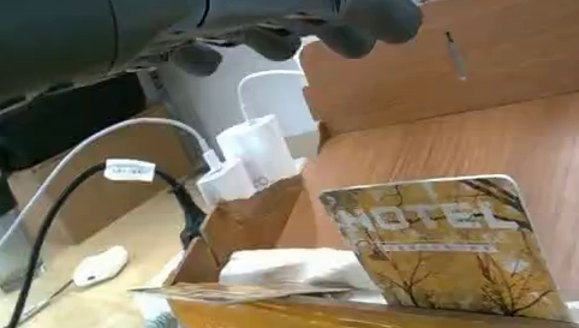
Operator: Calculate the distance from the surface at x=380, y=207 to the surface at x=452, y=4. Answer in a sentence.
Robot: I get 15.9 cm.
Operator: what's the real distance the surface at x=487, y=273 to the surface at x=421, y=88
Tell me briefly.
Robot: About 16.7 cm apart.
Operator: How much more distant than the surface at x=421, y=88 is the surface at x=232, y=189? Tell me briefly.
Robot: Close to 12.6 cm.
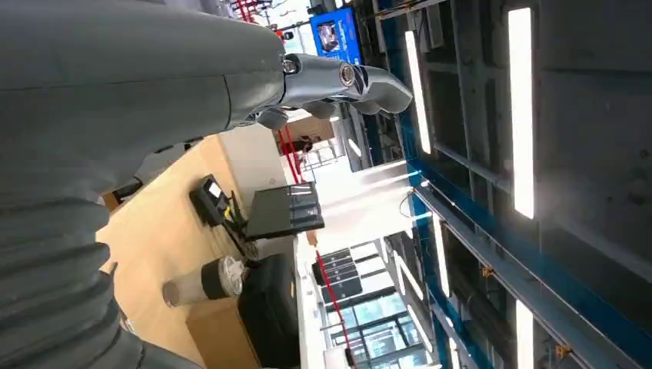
Operator: Calculate the distance from the surface at x=270, y=173 to the surface at x=209, y=285. Answer in a sentence.
Robot: I get 95.9 cm.
Operator: what's the real distance the surface at x=546, y=317 to the surface at x=214, y=340
Tell me briefly.
Robot: About 251.7 cm apart.
Operator: How much more distant than the surface at x=284, y=308 is the surface at x=270, y=173? Tell me briefly.
Robot: Close to 84.2 cm.
